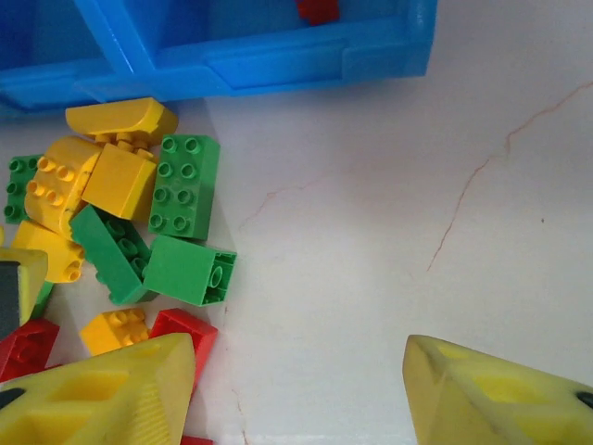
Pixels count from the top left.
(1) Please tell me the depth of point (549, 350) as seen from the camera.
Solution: 18.4 cm
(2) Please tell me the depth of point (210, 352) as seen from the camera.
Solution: 22.4 cm
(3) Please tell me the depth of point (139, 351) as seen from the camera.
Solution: 8.0 cm
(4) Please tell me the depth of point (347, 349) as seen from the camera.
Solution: 20.6 cm
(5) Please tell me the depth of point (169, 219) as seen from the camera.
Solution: 22.0 cm
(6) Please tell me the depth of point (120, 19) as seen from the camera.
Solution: 17.2 cm
